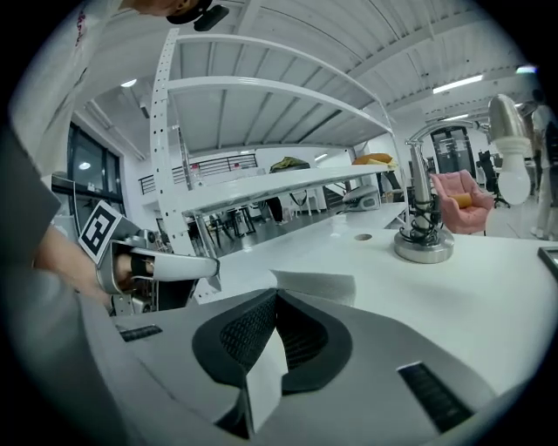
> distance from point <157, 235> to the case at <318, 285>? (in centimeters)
around 537.3 centimeters
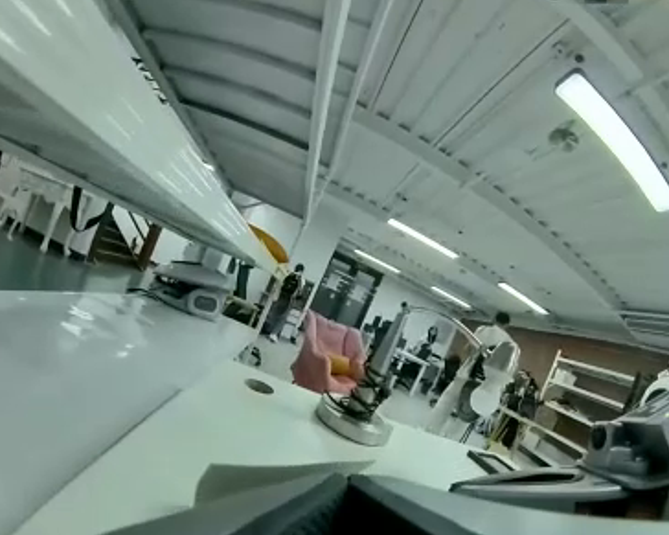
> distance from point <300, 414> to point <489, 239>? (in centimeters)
around 414.5 centimeters
